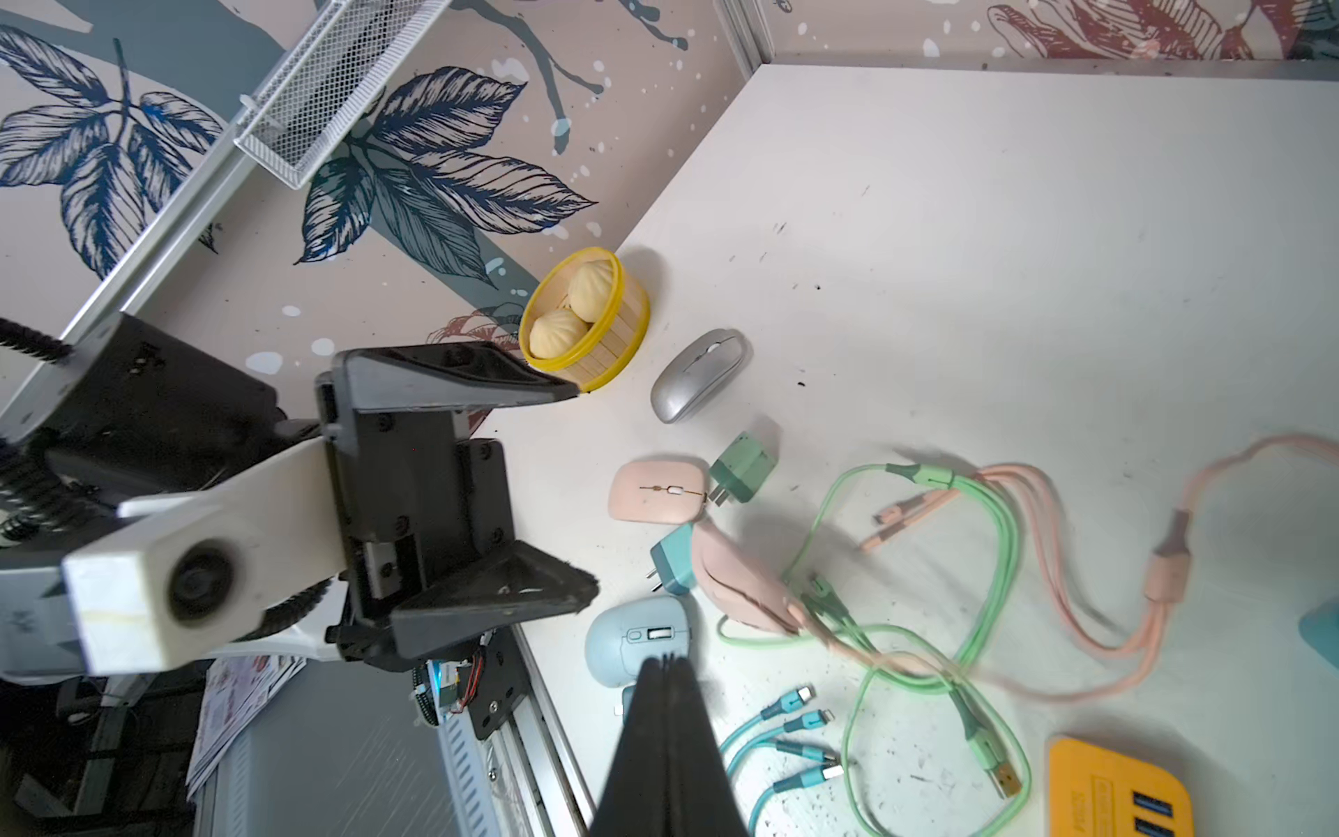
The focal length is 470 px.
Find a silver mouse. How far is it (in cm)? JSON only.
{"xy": [708, 361], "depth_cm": 47.2}
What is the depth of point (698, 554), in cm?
34.3
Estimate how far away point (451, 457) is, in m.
0.214
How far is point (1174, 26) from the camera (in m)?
0.378
